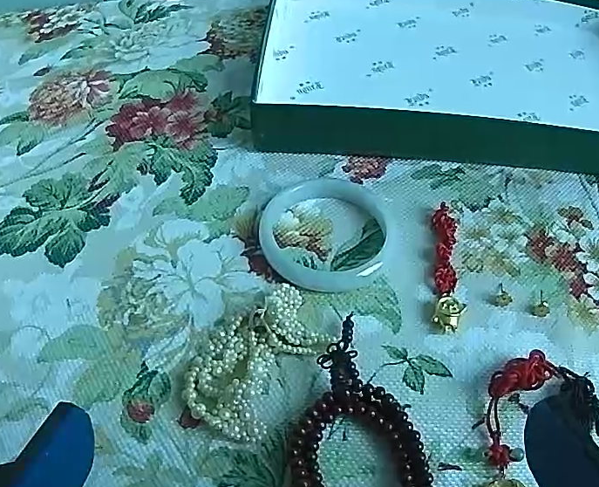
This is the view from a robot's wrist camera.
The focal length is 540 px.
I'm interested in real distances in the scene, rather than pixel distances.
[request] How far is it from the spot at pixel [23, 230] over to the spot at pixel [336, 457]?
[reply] Roughly 213 mm
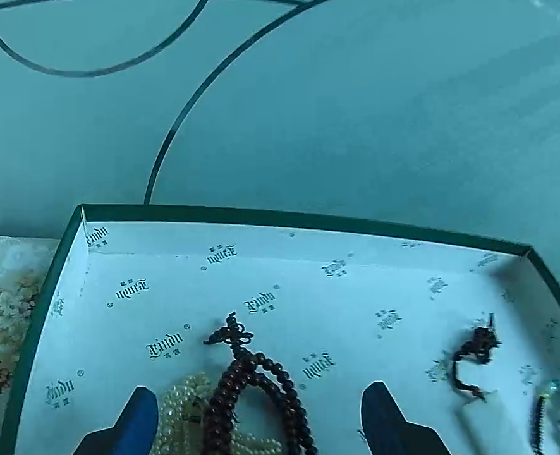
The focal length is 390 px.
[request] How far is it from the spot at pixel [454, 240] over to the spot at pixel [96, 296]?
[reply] Roughly 236 mm
